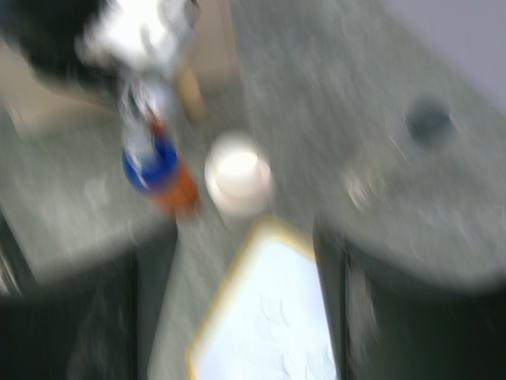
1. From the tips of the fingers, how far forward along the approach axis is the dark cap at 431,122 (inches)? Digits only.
5.7
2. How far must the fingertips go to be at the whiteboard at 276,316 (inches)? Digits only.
7.5
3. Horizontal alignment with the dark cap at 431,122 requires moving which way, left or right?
right
